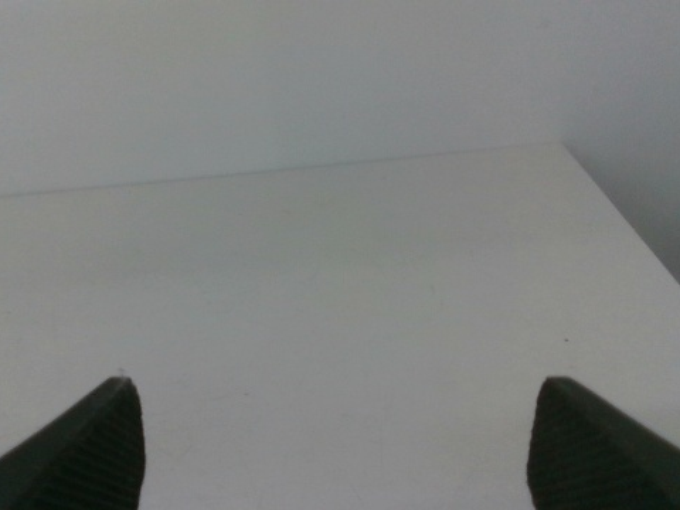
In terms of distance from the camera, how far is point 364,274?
1.516 feet

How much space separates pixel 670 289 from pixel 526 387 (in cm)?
13.6

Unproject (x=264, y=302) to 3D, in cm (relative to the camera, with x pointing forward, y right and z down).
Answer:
(44.0, -5.2, 3.3)

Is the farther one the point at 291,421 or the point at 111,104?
the point at 111,104

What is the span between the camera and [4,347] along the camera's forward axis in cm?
41.6

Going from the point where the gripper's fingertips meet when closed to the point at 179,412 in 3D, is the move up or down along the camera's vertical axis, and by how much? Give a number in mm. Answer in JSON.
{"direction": "down", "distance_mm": 58}

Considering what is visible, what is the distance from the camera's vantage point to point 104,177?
63.5 cm

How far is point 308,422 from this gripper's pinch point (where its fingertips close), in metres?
0.237

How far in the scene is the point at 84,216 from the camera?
0.568 meters

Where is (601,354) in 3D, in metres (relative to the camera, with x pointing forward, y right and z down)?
(0.378, 0.149, 0.057)

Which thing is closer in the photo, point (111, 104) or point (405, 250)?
point (405, 250)

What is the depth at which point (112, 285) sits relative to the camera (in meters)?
0.472

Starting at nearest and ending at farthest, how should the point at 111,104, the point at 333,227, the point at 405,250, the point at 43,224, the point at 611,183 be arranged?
1. the point at 405,250
2. the point at 333,227
3. the point at 43,224
4. the point at 111,104
5. the point at 611,183

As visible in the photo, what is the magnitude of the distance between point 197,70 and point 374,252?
0.814 feet

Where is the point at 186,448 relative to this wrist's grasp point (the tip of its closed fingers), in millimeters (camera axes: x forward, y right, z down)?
(218, -81, 71)

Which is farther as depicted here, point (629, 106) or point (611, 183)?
point (611, 183)

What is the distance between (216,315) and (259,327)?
0.117ft

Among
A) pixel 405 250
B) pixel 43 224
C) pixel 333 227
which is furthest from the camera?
pixel 43 224

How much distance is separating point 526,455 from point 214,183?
0.389m

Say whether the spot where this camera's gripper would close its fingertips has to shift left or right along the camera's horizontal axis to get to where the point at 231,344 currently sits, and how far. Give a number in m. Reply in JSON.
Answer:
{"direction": "left", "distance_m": 0.069}

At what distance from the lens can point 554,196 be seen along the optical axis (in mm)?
539

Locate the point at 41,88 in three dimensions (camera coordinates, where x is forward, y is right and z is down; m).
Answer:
(0.585, -0.278, -0.155)

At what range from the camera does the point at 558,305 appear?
41.9 cm

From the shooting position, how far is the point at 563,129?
0.625 metres

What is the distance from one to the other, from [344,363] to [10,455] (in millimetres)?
305

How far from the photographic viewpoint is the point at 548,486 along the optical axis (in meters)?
0.113

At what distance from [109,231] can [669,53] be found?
51.7 centimetres
